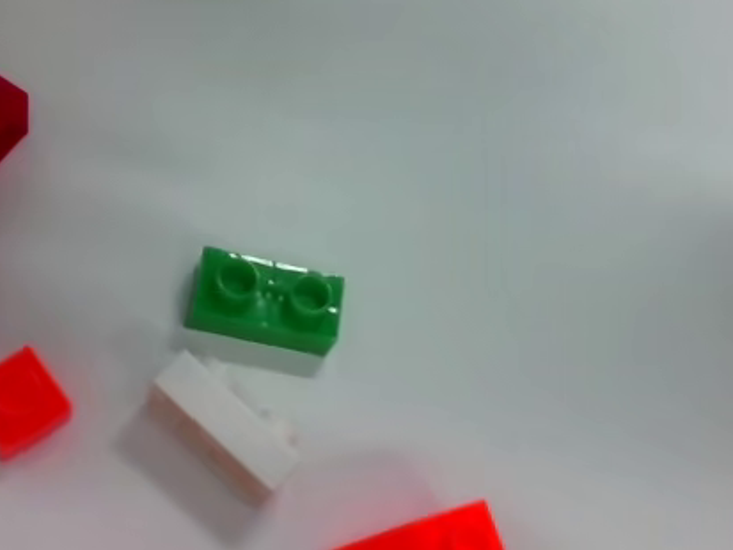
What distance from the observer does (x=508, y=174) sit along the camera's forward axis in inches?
10.47

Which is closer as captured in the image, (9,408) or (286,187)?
(9,408)

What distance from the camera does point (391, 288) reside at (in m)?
0.244

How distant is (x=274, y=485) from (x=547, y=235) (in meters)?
0.097

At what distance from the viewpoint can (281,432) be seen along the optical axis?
21.1 centimetres

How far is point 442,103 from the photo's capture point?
0.269 m

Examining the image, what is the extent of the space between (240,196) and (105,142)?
32mm

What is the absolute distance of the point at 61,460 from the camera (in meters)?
0.208

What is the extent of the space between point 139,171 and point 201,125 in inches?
0.76

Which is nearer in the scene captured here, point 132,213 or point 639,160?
point 132,213

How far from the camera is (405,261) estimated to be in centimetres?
24.8

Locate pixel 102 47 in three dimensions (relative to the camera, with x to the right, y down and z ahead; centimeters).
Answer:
(-6.1, -5.3, 24.6)

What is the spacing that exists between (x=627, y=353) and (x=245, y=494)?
0.318ft

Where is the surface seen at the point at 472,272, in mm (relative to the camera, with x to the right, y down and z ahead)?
(25, -1, 252)

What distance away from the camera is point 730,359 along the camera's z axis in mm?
263

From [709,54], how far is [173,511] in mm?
191

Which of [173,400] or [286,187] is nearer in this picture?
[173,400]

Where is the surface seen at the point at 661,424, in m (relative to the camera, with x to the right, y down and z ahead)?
(0.066, 0.034, 0.251)

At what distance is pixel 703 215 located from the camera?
27.8 centimetres

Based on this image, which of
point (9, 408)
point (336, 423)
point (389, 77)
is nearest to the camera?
point (9, 408)

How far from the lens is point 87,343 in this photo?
0.219m

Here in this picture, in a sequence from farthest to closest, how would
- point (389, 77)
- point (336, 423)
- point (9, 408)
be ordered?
1. point (389, 77)
2. point (336, 423)
3. point (9, 408)
